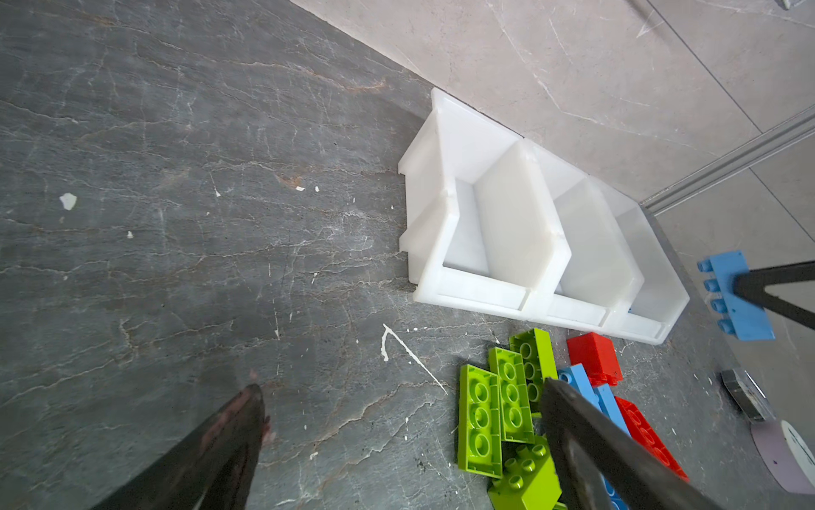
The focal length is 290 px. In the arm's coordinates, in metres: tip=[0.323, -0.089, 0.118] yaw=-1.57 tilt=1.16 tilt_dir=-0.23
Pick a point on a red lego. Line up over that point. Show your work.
Red lego: pixel (590, 347)
Going straight down, the gripper lands at: (322, 434)
Error right in the picture ≈ 0.257 m
Error up in the picture ≈ 0.076 m
Picture right, in the arm's axes = (cos(yaw), sin(yaw)) = (cos(-1.57), sin(-1.57)) = (0.001, -1.000)
Picture up, in the arm's axes = (-sin(yaw), cos(yaw)) = (1.000, 0.001)
Move = error right × picture right + error up × picture up = 0.257 × (0.001, -1.000) + 0.076 × (1.000, 0.001) = (0.076, -0.257) m
Target = tip + move = (0.323, -0.089) + (0.076, -0.257) = (0.399, -0.346) m
Distance to move = √(0.076² + (-0.257)²) = 0.268 m
Lined up to begin with (within 0.02 m)? 0.268 ≥ 0.02, so no
